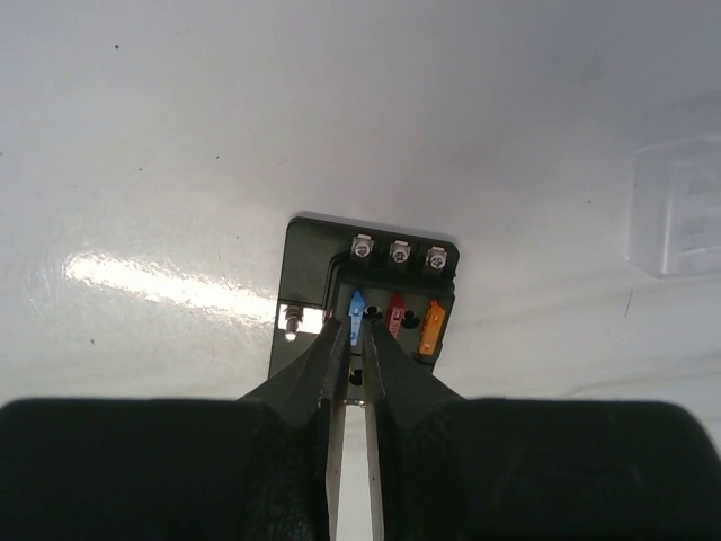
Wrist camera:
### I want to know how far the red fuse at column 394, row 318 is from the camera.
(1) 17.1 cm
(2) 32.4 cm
(1) 17.1 cm

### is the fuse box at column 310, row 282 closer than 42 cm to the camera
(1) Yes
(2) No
(1) Yes

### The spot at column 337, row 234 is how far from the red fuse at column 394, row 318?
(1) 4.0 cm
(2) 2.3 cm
(1) 4.0 cm

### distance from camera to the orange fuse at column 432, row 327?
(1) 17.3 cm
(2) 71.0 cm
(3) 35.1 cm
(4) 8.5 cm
(1) 17.3 cm

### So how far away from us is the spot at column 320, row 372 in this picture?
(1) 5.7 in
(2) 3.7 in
(2) 3.7 in

